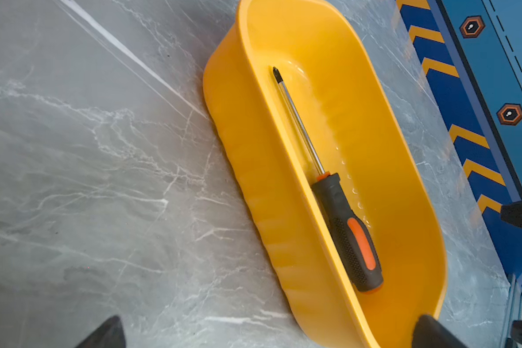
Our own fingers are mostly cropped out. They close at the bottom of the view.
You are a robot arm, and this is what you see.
What's the approach-axis offset to the bin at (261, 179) from the fingertips? Tell me briefly.
Answer:
0.104 m forward.
How far to go forward till I'm level with the screwdriver? Tell me briefly.
Answer:
0.137 m along the approach axis.
How far across, left or right, is the bin from the jaws? Tell me briefly.
Answer:
About 0.006 m left, I think.
With respect to the gripper, is the screwdriver located on the left or on the right? Tell me briefly.
Answer:
Right for the screwdriver.
